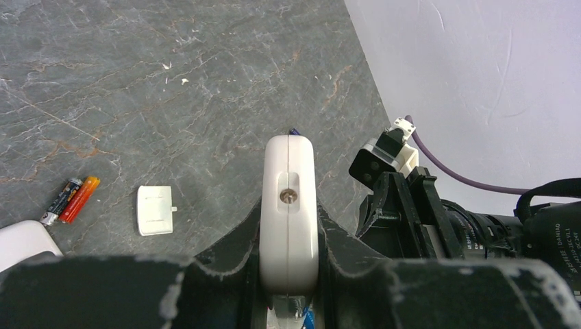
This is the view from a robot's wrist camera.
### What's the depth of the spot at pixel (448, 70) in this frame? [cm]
68 cm

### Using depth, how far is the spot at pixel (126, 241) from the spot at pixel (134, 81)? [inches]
7 in

